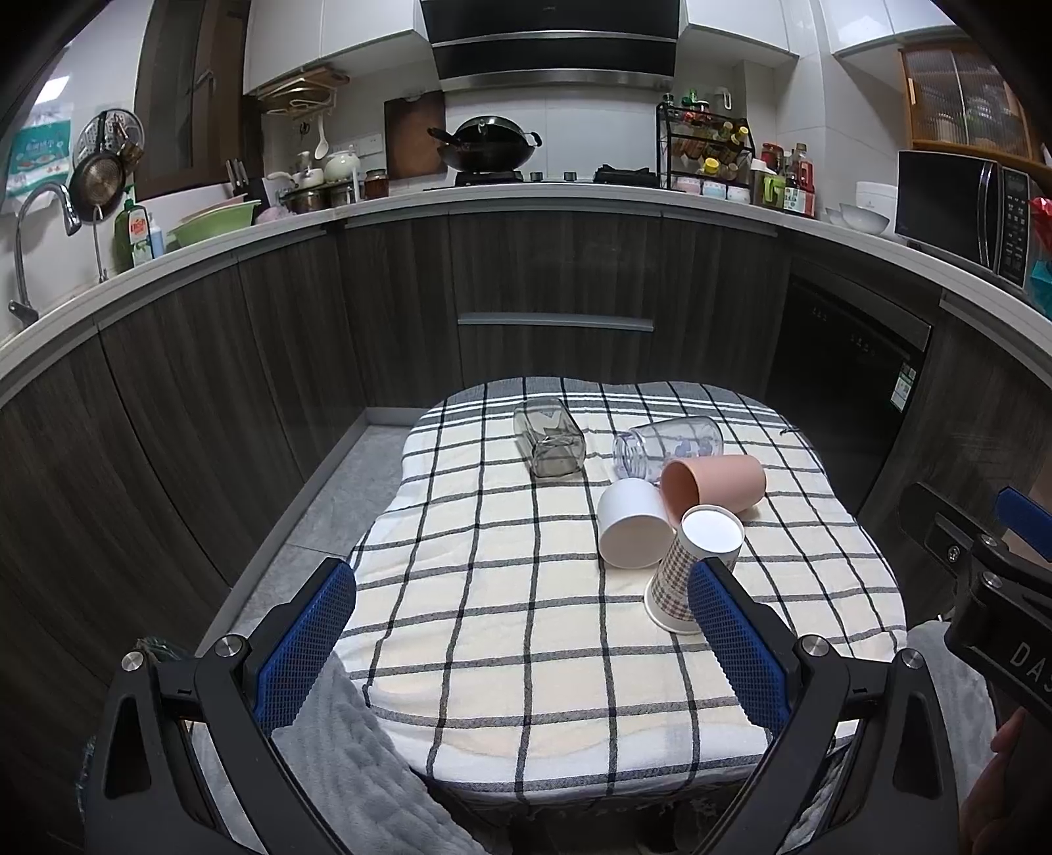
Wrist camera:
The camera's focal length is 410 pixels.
Planning a pinch grasp on the white cup @ column 637, row 533: how wide is it, in mm? Tell me briefly. -> It's about 60mm across.
what is distance of the white cup @ column 637, row 533 to the camera
[mm] Tell me briefly. -> Around 329mm.
